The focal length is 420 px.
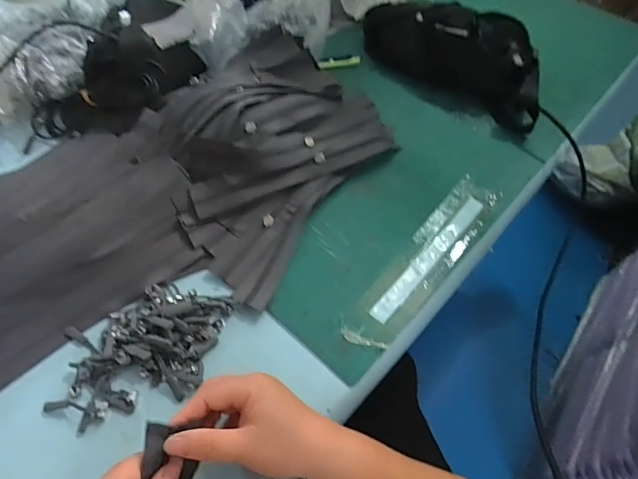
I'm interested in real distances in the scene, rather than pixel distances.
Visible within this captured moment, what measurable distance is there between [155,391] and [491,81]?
60.4 centimetres

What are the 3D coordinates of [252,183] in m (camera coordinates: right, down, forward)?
(-0.078, -0.065, 0.486)

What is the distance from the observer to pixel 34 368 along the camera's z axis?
38.9 centimetres

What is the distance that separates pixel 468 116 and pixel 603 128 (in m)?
0.672

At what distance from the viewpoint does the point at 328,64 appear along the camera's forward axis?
2.163 ft

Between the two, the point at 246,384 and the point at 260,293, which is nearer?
the point at 246,384

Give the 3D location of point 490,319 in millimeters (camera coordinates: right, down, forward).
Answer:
(517, 240, 1262)

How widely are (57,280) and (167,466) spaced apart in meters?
0.213

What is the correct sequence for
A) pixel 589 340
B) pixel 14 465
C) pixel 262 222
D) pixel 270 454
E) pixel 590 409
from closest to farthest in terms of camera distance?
pixel 270 454
pixel 14 465
pixel 262 222
pixel 590 409
pixel 589 340

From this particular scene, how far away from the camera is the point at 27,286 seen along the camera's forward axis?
39.4 cm

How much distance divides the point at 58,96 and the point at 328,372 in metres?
0.482

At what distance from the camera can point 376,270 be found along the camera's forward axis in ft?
1.520

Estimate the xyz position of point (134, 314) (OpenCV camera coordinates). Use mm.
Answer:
(-182, 74, 413)

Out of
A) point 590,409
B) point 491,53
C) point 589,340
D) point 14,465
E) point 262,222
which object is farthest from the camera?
point 589,340

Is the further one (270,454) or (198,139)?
(198,139)

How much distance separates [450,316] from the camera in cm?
129.2

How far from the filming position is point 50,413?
0.369m

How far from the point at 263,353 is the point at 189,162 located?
23.4 centimetres

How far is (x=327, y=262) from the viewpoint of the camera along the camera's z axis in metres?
0.467

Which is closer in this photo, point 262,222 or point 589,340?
point 262,222

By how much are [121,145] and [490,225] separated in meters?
0.457

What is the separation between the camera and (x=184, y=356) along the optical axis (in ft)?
1.294

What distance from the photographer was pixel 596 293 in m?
1.230
